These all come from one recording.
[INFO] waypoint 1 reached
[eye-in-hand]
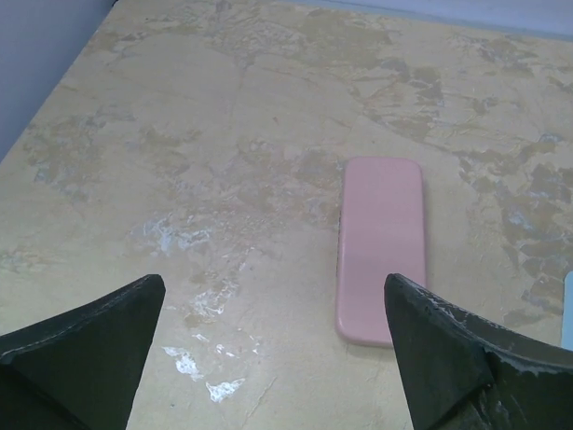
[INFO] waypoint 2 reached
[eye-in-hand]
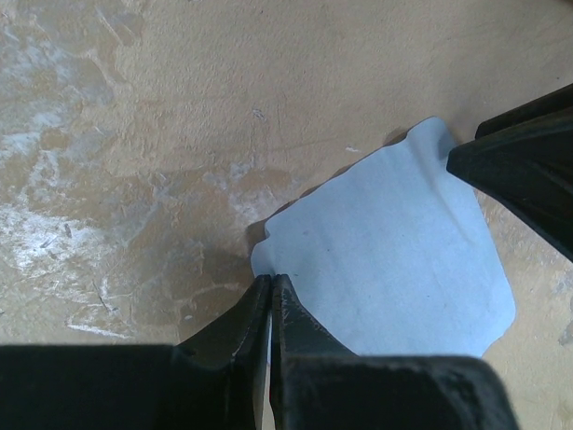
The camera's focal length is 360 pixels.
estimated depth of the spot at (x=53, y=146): 12.0 centimeters
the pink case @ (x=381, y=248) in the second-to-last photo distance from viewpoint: 29.3 centimeters
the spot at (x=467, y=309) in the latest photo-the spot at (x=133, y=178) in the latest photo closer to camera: The spot at (x=133, y=178) in the latest photo
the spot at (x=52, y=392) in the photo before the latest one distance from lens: 7.9 centimeters
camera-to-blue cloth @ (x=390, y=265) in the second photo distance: 17.5 centimeters
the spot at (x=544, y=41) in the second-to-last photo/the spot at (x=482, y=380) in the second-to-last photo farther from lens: The spot at (x=544, y=41) in the second-to-last photo
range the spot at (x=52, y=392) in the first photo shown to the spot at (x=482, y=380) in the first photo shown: 9.2 centimeters
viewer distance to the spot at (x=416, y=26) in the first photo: 43.6 centimeters
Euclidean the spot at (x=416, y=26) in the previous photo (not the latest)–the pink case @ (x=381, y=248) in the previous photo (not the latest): 30.3 centimeters
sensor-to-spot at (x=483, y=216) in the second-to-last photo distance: 32.7 centimeters
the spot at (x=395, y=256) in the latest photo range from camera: 17.5 centimeters
